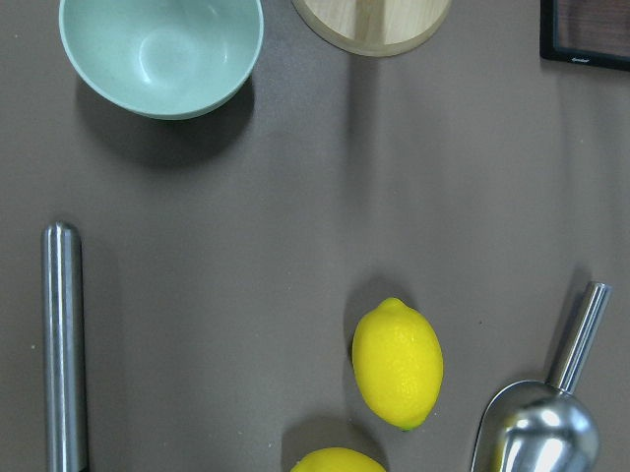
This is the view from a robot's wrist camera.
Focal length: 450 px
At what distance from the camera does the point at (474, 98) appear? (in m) 0.400 m
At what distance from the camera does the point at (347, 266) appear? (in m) 0.369 m
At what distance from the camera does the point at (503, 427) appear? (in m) 0.361 m
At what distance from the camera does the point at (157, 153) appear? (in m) 0.355 m
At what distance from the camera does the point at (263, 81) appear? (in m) 0.374 m
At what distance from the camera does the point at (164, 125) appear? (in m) 0.358 m
